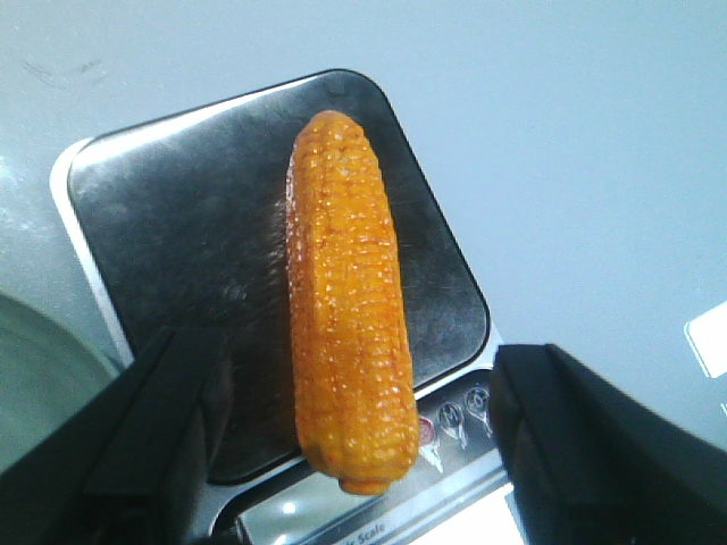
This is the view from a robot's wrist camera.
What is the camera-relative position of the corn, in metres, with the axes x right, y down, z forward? -0.002, 0.054, 0.174
